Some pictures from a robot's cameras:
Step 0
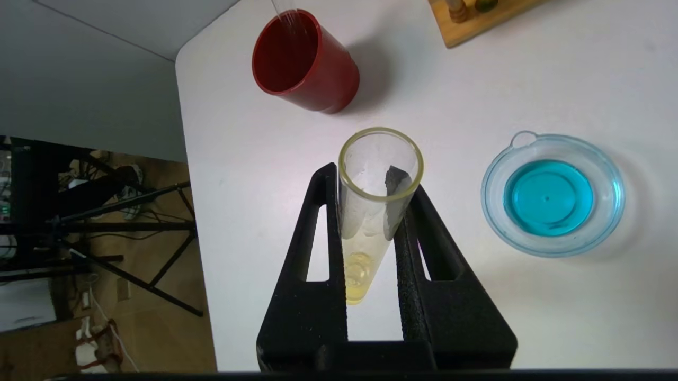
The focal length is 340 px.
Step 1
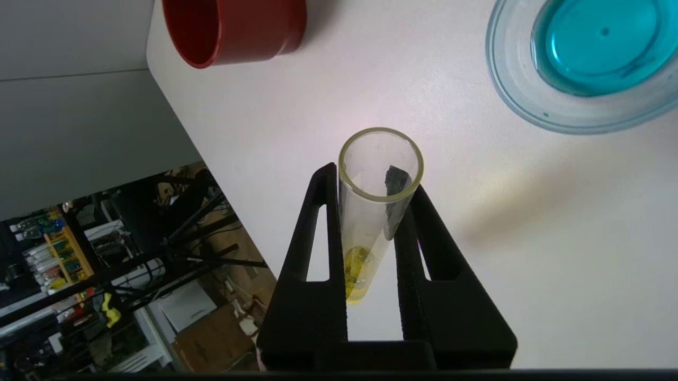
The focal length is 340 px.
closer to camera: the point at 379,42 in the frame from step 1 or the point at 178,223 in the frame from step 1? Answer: The point at 379,42 in the frame from step 1.
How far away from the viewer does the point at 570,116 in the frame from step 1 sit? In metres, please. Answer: Approx. 0.172 m.
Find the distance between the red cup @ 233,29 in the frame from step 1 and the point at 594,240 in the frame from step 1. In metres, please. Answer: Approx. 0.275 m.
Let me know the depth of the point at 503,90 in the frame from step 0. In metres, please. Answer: Approx. 0.307 m.
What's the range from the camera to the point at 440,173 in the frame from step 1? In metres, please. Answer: Approx. 0.261 m.
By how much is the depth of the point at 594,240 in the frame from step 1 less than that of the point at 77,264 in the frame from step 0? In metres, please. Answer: 2.069 m.
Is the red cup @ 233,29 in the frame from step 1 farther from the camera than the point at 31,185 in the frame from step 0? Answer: No.
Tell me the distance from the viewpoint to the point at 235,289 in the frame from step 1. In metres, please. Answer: Approx. 2.523 m.
